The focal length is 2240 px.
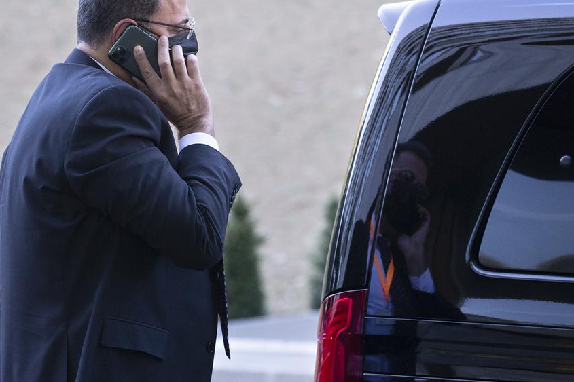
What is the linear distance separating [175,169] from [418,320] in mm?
1075

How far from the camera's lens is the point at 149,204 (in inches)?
192

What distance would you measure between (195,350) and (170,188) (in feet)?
1.70

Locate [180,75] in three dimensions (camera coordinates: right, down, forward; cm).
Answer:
(-26, -28, 545)

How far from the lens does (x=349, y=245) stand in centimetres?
478

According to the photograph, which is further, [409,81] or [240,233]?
[240,233]

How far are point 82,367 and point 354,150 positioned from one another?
0.77m

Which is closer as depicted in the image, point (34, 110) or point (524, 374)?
point (524, 374)

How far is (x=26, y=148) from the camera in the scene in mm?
5150

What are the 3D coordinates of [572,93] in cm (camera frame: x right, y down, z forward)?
(58, -20, 453)

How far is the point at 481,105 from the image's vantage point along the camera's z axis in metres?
4.62

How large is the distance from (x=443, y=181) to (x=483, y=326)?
35cm

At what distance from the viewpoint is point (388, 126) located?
15.7 ft

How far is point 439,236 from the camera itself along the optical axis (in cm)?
454

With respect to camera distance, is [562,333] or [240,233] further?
[240,233]

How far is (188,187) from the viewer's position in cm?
509

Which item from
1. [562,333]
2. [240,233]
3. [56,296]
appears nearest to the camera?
[562,333]

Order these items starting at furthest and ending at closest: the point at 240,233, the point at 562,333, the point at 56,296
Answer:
the point at 240,233 → the point at 56,296 → the point at 562,333

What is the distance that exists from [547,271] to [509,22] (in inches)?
24.7

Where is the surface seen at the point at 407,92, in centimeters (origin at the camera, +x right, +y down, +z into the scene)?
(26, -21, 480)

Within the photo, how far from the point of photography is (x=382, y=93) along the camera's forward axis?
492cm

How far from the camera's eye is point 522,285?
4.39 m

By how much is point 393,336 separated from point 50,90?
46.3 inches
